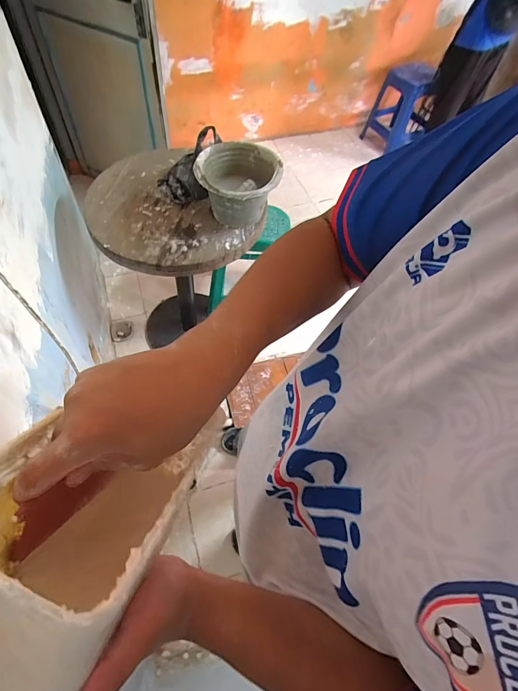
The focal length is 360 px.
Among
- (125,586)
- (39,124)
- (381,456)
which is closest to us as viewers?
(125,586)

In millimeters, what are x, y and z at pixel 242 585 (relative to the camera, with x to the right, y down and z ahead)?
(-17, 223, 340)

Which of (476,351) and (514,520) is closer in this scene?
(514,520)

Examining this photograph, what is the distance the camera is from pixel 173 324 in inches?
74.41

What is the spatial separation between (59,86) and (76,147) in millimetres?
488

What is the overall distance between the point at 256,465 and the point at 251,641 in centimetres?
15.2

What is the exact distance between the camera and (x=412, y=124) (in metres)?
2.423

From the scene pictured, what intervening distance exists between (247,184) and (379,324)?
95.0 centimetres

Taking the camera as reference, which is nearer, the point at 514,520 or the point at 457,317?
the point at 514,520

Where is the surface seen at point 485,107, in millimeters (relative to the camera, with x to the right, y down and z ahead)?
(151, -160, 252)

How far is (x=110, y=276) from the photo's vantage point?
6.242 ft

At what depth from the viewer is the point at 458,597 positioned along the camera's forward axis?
187mm

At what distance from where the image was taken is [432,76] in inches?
87.54

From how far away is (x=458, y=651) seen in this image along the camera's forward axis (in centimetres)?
18.6

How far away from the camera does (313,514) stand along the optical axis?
1.025 feet

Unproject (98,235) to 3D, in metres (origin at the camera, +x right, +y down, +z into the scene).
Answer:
(-0.486, -0.333, 1.039)

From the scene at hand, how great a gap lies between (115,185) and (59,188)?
342 mm

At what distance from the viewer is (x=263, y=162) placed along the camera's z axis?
1.114m

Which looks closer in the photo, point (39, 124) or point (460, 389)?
point (460, 389)

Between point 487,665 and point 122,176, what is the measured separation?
1.402 metres

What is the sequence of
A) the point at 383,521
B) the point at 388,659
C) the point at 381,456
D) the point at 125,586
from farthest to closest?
the point at 388,659 → the point at 381,456 → the point at 383,521 → the point at 125,586

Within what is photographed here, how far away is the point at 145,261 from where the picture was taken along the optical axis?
1.021 meters

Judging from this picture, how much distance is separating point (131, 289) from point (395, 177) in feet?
6.003
